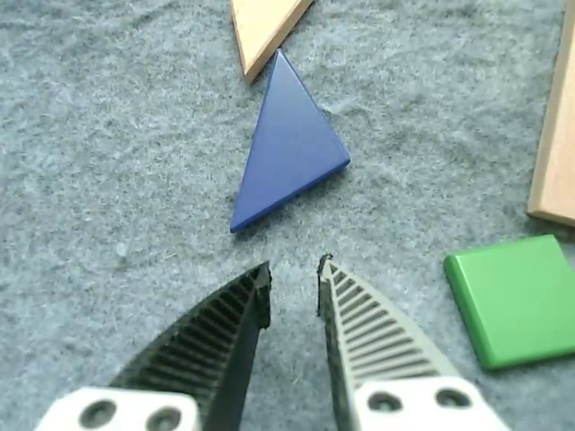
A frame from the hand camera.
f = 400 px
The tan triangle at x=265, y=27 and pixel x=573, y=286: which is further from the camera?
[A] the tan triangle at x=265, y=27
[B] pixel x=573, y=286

A

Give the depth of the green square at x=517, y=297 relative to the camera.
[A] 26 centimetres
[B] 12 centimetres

B

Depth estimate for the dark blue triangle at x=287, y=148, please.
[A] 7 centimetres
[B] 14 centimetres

B

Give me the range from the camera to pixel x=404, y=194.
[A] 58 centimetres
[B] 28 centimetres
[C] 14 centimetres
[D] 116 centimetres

C

